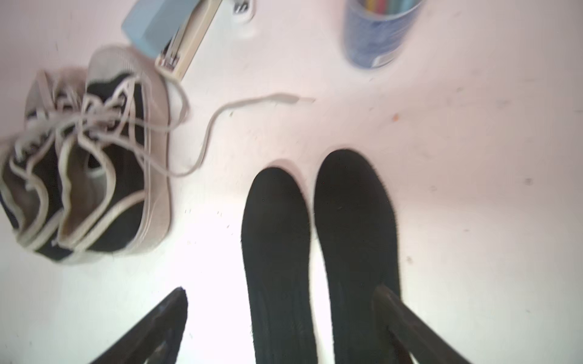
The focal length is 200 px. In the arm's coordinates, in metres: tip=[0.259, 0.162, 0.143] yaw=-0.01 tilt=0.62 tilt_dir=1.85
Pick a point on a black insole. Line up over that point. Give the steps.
Black insole: at (276, 219)
Spot straight below the gripper: (307, 247)
Offset right in the picture ≈ -0.033 m
Offset up in the picture ≈ 0.029 m
Picture right, in the arm's axes = (cos(yaw), sin(yaw)) = (cos(-0.01), sin(-0.01)) = (1.000, -0.010)
Picture up, in the arm's axes = (-sin(yaw), cos(yaw)) = (0.010, 1.000)
Move = offset right × picture right + offset up × picture up = -0.033 × (1.000, -0.010) + 0.029 × (0.010, 1.000) = (-0.033, 0.029) m
Target = tip + move = (0.259, 0.162) + (-0.033, 0.029) = (0.226, 0.191) m
Distance to move = √((-0.033)² + 0.029²) = 0.044 m
Already lined up (within 0.02 m)? 0.044 ≥ 0.02, so no
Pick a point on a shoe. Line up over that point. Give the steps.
Shoe: at (116, 196)
Spot straight below the gripper: (307, 247)
Offset right in the picture ≈ -0.183 m
Offset up in the picture ≈ 0.049 m
Picture right, in the arm's axes = (cos(yaw), sin(yaw)) = (cos(-0.01), sin(-0.01)) = (1.000, -0.010)
Picture up, in the arm's axes = (-sin(yaw), cos(yaw)) = (0.010, 1.000)
Move = offset right × picture right + offset up × picture up = -0.183 × (1.000, -0.010) + 0.049 × (0.010, 1.000) = (-0.183, 0.051) m
Target = tip + move = (0.259, 0.162) + (-0.183, 0.051) = (0.076, 0.213) m
Distance to move = √((-0.183)² + 0.051²) = 0.190 m
Already lined up (within 0.02 m)? 0.190 ≥ 0.02, so no
